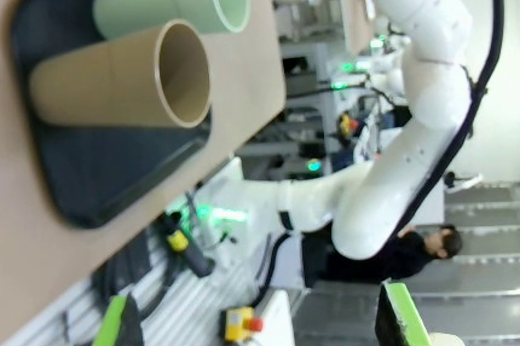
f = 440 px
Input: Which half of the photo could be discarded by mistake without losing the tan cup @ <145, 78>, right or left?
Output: Right.
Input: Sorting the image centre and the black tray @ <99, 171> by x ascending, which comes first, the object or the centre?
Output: The object.
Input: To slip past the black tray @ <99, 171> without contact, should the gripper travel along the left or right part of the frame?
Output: Right.
